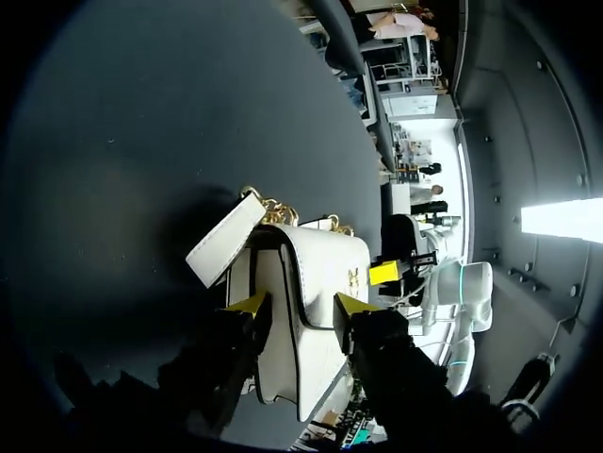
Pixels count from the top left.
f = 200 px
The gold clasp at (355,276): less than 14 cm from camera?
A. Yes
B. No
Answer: B.
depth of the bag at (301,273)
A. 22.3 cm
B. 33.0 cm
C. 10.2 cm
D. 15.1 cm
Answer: C.
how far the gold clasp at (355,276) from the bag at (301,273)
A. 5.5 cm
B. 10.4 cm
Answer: B.
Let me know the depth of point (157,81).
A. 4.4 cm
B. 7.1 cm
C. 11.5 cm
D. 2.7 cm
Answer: B.
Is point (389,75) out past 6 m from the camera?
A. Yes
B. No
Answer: B.
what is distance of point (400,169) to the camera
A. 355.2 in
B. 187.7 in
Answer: B.
